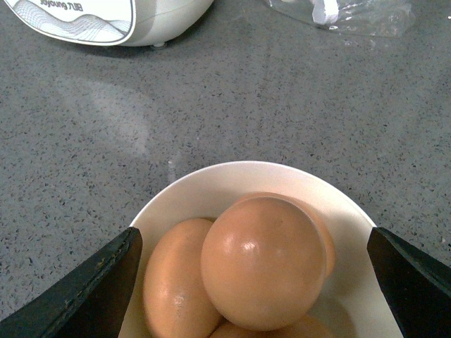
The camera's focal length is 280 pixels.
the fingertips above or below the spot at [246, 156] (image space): below
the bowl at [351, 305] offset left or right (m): 0.049 right
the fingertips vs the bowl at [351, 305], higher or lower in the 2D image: higher
